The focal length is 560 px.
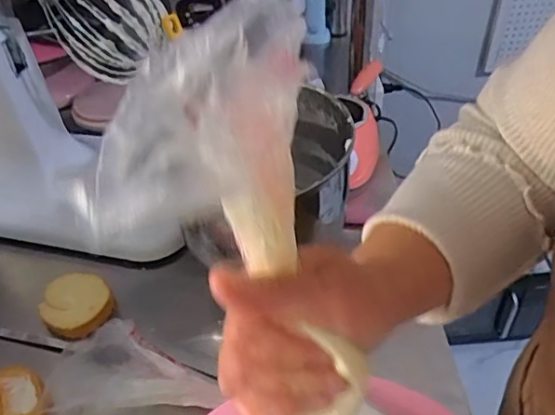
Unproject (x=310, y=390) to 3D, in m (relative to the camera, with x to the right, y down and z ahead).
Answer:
(0.016, 0.089, 0.264)

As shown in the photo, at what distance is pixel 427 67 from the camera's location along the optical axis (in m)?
1.247

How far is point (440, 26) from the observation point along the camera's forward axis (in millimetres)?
1192

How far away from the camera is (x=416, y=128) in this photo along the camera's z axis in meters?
1.114

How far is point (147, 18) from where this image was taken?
68.3 cm

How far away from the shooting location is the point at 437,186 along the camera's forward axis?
0.369 metres

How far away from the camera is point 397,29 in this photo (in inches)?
45.69

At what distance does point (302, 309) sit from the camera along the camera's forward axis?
257mm

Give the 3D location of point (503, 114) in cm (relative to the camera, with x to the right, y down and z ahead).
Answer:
(14.9, -6.0, 38.3)

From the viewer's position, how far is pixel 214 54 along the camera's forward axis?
21.7 centimetres

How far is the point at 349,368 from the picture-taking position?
0.872 ft
